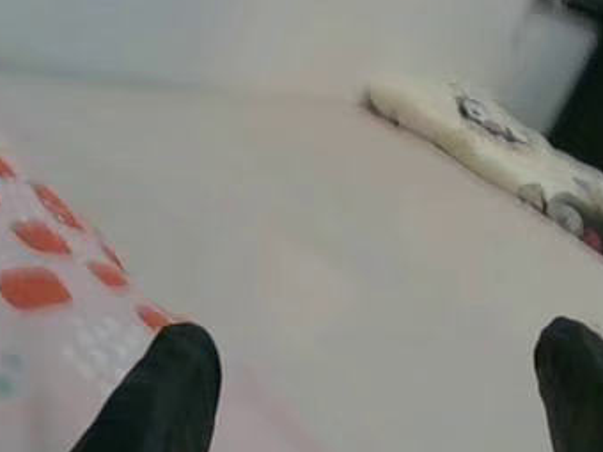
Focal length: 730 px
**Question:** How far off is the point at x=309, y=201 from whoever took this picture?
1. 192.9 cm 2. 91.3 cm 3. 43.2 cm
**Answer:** 2.

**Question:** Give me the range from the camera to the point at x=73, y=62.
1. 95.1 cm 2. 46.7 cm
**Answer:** 1.

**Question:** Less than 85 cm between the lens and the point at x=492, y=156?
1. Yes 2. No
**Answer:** 2.

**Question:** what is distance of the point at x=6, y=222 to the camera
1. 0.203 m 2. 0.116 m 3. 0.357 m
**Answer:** 3.

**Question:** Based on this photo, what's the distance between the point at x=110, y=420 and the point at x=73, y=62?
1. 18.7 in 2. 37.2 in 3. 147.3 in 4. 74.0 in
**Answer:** 2.

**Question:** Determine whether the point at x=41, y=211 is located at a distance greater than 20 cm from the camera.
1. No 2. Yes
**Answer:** 2.

